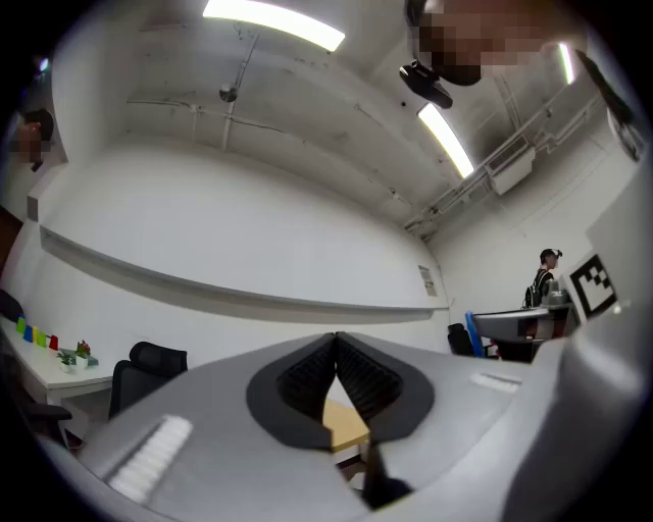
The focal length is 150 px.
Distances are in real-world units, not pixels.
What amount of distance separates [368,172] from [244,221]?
185.1 cm

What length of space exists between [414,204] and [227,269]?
2968mm

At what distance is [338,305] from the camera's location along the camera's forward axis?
1290mm

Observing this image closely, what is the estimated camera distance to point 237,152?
1.461 metres

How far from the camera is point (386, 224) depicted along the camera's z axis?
8.014 feet

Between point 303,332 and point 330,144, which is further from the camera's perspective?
point 330,144

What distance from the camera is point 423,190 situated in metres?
2.285

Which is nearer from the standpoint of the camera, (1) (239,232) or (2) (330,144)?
(1) (239,232)

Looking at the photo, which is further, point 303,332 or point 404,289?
point 404,289

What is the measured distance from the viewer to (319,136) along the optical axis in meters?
1.593

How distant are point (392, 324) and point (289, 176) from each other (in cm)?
218.4

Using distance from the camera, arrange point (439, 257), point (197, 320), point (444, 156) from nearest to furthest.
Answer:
point (197, 320) → point (444, 156) → point (439, 257)

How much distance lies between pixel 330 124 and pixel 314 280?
1799 mm

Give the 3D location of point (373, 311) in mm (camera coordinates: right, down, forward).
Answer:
(501, 577, 1618)

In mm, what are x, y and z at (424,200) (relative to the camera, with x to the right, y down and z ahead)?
(1767, -1091, 2459)

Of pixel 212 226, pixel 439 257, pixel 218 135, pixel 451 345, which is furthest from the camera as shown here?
pixel 439 257

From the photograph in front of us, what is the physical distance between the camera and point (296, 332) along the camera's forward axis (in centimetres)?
110.7

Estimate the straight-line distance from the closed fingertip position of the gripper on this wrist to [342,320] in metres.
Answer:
1.363

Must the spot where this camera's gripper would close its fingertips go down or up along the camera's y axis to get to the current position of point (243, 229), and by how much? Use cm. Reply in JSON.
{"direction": "up", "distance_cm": 28.5}

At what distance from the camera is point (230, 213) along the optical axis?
1.099m

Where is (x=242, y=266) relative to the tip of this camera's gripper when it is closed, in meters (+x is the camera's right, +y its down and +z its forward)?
(-0.600, -0.004, 0.864)

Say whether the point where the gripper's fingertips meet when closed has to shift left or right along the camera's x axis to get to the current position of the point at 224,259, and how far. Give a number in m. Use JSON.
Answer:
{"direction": "left", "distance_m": 0.711}

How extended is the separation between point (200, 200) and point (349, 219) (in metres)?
1.608

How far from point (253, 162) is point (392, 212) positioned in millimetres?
2215

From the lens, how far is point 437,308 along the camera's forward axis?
6.974ft

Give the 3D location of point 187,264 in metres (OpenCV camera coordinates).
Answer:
(-0.897, 0.032, 0.773)

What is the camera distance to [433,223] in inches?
108.21
